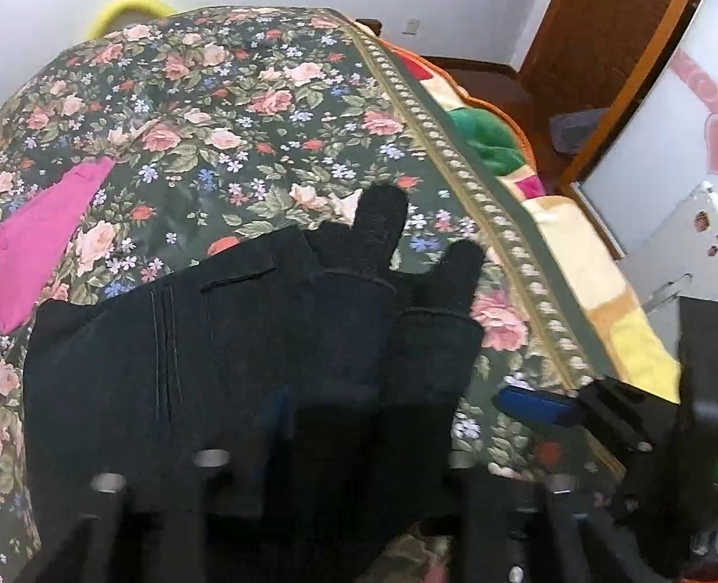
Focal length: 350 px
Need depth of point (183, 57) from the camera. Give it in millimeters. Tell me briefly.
Point (183, 57) lies at roughly 442 mm from the camera.
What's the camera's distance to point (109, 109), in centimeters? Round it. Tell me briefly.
The range from the camera to point (109, 109) is 39 cm.
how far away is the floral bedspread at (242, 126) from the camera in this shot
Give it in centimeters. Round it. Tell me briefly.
The camera sees the floral bedspread at (242, 126) at a depth of 37 cm.
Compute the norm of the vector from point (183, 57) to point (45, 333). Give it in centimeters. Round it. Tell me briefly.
The actual distance between point (183, 57) and point (45, 333) is close to 51 cm.
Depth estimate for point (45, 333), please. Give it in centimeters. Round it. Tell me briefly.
The distance between the lens and point (45, 333) is 19 cm.
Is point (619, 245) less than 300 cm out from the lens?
yep
